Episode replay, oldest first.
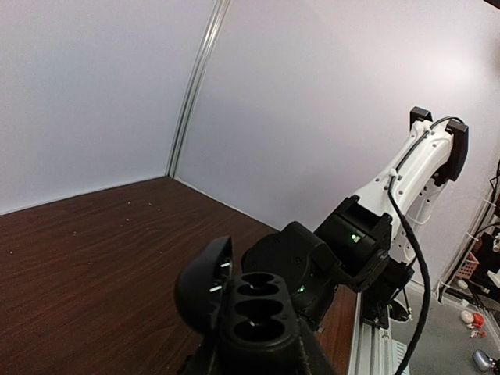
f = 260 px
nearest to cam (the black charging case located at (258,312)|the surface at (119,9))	The black charging case located at (258,312).
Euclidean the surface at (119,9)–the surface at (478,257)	64 in.
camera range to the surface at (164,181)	33 in.
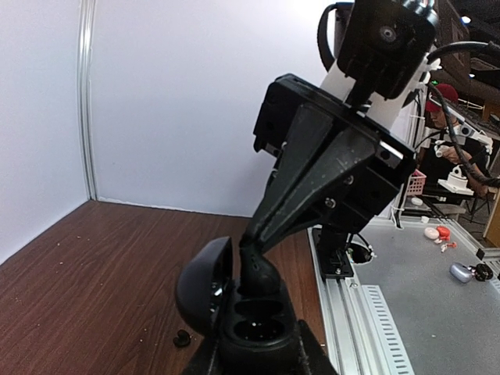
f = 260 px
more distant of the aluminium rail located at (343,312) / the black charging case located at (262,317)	The aluminium rail.
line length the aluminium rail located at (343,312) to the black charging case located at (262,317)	16 in.
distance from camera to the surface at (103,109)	28 in.
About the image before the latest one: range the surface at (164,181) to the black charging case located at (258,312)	33 in.
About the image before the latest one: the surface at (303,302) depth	8 in.
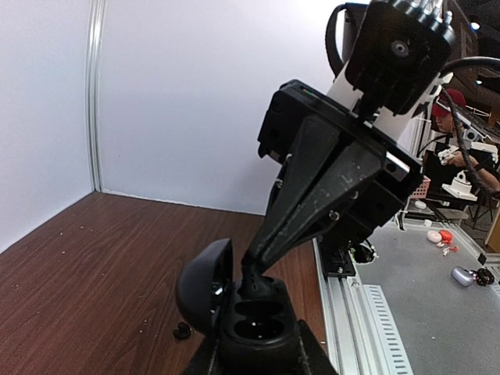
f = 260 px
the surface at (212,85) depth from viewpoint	27 in.
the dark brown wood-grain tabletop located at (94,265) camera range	17 in.
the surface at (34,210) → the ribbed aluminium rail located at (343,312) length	31 in.
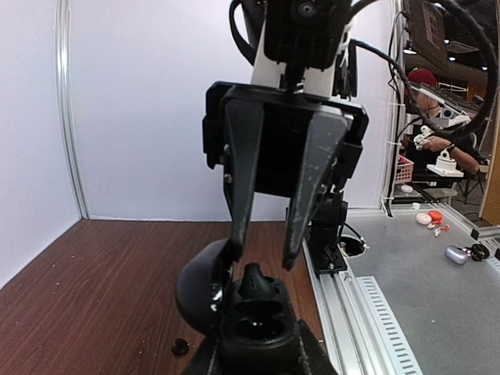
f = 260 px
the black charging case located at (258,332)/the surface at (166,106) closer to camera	The black charging case located at (258,332).
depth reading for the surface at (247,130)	5 in.
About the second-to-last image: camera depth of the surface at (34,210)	21 in.
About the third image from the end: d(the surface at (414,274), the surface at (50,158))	39 in.
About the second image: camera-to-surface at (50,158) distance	23 in.
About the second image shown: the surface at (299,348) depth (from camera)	3 in.
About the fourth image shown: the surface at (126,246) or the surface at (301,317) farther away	The surface at (126,246).
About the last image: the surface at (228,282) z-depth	4 in.
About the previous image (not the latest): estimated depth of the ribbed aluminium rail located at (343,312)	16 in.
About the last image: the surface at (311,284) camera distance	19 in.
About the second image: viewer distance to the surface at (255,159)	29 in.
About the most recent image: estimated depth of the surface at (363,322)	15 in.
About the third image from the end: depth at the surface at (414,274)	20 in.
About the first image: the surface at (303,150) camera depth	30 in.
